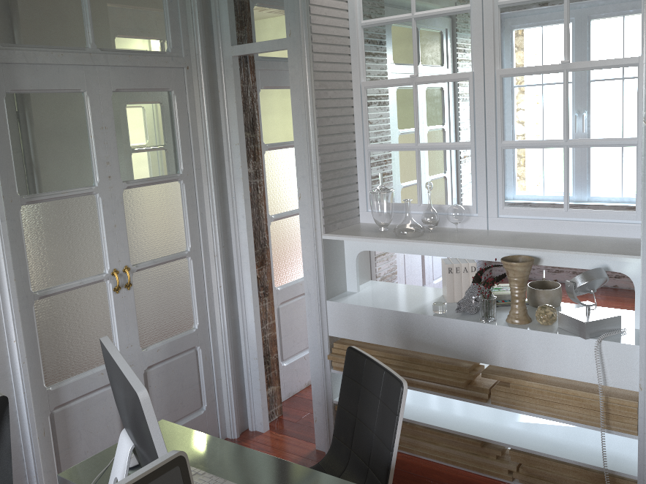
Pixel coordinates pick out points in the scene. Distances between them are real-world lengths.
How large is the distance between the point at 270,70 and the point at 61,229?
1.63 m

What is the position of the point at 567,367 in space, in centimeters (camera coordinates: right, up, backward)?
(100, -51, -266)

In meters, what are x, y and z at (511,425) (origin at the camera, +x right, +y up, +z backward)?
(0.89, -0.86, -3.05)

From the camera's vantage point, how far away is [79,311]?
9.81 ft

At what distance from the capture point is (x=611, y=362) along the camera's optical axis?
255 cm

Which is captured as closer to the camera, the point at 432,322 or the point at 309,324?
the point at 432,322

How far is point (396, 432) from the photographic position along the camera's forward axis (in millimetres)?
2153

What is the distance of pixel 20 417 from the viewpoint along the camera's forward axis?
2732 millimetres

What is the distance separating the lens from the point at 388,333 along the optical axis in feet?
10.3

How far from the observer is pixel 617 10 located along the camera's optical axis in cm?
259

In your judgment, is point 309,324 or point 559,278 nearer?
point 309,324

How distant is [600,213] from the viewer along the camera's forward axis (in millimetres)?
2770

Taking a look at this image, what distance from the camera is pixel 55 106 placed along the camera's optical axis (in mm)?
2820

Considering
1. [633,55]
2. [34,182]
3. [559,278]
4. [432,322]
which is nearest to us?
[633,55]

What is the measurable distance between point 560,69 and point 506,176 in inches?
21.0

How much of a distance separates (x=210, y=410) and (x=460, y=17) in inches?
97.1

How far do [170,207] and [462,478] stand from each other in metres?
2.00

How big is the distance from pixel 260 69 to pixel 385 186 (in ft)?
3.56

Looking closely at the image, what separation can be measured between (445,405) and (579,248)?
1151 mm

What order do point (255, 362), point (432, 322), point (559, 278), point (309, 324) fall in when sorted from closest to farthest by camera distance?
point (432, 322) < point (309, 324) < point (255, 362) < point (559, 278)

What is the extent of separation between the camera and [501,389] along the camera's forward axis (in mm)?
2855

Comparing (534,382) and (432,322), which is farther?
(432,322)

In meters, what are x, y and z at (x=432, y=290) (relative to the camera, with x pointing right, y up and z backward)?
(0.58, -0.25, -3.39)
